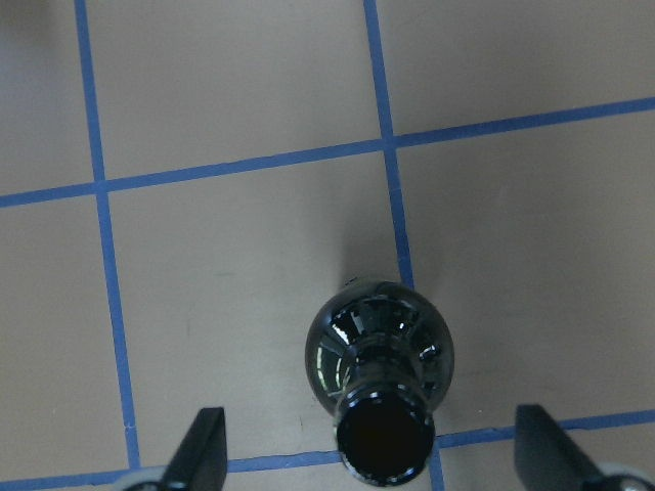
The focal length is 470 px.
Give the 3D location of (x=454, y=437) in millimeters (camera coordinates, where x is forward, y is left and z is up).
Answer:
(373, -97, -152)

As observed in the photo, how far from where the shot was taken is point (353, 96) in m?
0.380

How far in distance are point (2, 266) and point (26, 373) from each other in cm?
9.2

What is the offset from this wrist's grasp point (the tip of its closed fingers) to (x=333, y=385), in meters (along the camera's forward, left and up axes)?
(0.054, 0.011, -0.005)

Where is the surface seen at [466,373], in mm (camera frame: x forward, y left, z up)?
(373, -106, -102)

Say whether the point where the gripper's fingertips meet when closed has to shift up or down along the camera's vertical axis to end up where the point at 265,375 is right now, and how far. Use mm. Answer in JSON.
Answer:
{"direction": "down", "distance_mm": 48}

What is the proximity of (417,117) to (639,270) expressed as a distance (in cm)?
21.0

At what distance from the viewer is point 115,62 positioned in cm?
39.2

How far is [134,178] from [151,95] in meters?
0.070

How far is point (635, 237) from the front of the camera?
0.367 m

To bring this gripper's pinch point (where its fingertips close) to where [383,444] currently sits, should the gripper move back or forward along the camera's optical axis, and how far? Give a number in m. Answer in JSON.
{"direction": "back", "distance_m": 0.029}

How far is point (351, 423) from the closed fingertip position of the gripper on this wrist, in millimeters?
29

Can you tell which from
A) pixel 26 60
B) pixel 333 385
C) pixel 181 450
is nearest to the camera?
pixel 181 450

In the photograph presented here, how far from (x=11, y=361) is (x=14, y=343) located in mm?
16

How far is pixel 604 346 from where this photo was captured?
36.7cm

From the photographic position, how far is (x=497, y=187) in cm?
37.3

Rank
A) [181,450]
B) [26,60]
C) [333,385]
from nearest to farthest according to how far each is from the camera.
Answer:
[181,450] < [333,385] < [26,60]

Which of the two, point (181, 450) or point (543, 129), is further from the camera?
point (543, 129)

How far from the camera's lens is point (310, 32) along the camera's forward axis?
0.383m

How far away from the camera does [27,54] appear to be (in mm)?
396

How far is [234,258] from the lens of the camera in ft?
1.262

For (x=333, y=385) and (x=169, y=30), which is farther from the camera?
(x=169, y=30)

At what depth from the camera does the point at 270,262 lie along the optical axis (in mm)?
383

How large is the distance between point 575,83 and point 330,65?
0.635ft

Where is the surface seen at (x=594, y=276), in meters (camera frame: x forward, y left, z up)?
(0.368, -0.204, -0.025)

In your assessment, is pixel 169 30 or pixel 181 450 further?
pixel 169 30

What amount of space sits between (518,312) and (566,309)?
3.7 centimetres
